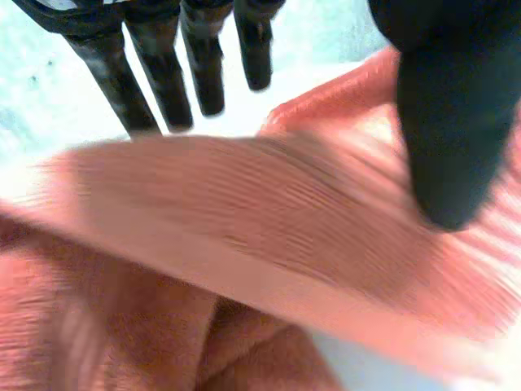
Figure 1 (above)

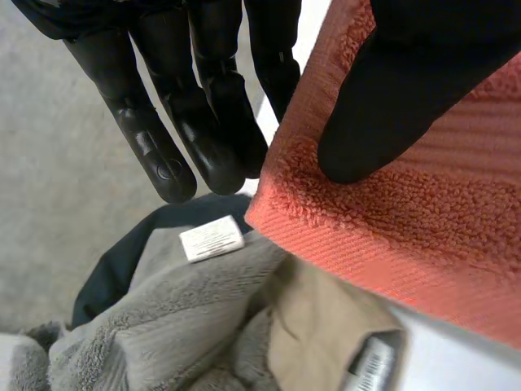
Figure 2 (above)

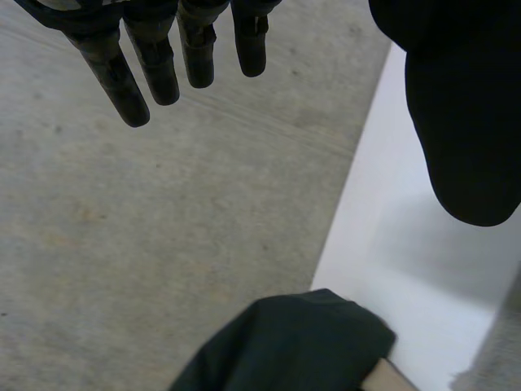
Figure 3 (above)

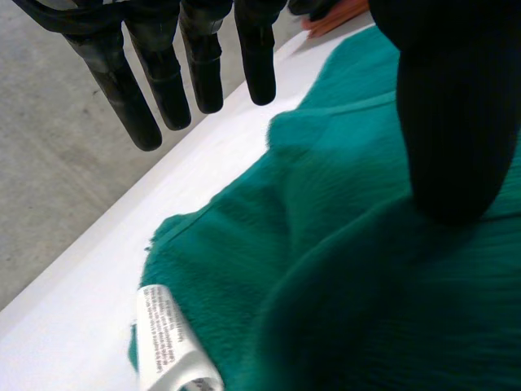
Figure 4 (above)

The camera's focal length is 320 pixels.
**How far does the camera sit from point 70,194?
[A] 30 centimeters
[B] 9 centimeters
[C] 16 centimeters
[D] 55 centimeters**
[D]

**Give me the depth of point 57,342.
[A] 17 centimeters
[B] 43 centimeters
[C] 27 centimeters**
[C]

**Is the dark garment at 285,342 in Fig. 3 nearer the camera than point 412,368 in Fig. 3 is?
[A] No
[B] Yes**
[A]

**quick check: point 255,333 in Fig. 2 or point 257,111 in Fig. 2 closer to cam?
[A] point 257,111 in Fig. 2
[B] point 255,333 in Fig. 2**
[B]

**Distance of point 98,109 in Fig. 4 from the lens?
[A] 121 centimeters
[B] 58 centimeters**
[B]

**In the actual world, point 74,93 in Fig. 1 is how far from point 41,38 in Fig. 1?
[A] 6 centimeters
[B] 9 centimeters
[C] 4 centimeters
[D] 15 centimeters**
[B]

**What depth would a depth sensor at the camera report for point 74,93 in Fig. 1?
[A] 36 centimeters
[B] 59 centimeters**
[B]

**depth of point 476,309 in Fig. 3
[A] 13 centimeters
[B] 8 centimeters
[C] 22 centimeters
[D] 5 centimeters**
[C]

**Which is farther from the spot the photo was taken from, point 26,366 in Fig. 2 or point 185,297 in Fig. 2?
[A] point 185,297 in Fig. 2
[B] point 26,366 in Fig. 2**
[B]

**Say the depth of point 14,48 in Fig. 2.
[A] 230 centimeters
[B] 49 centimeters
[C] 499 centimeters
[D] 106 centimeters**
[B]

